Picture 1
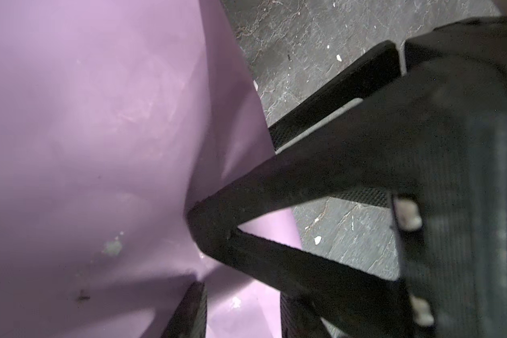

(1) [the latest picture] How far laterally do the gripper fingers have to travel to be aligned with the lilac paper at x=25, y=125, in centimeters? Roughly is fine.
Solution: 4 cm to the left
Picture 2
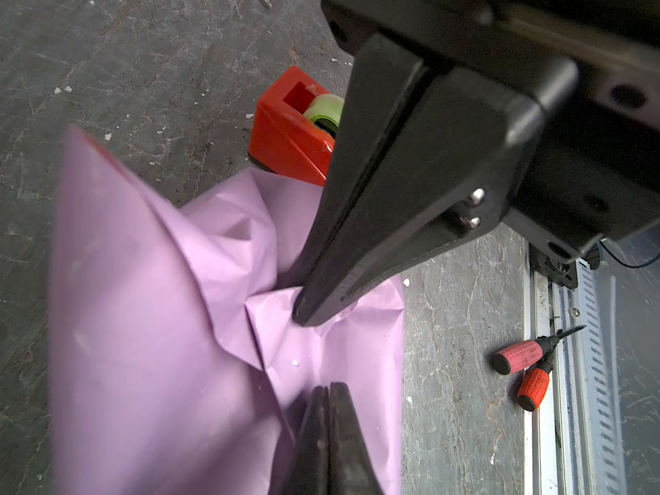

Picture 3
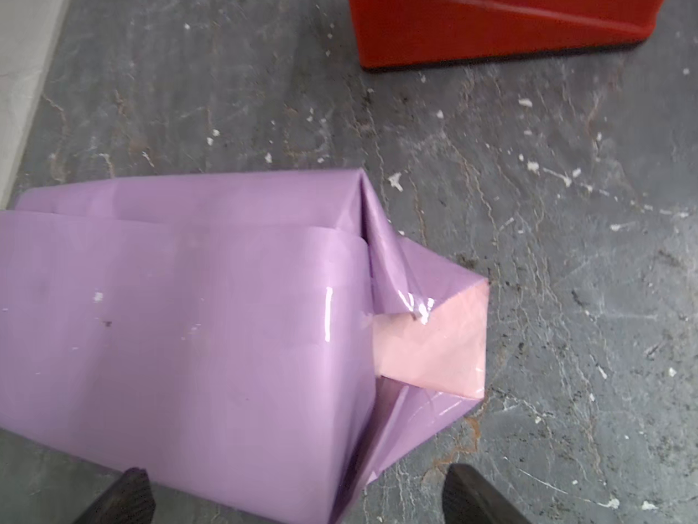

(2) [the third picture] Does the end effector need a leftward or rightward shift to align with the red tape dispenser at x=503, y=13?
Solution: right
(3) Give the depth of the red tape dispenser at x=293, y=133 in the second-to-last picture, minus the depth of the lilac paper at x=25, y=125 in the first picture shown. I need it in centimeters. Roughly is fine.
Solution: 18 cm
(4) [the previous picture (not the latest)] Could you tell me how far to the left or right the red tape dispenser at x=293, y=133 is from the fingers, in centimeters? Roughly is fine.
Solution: 3 cm to the left
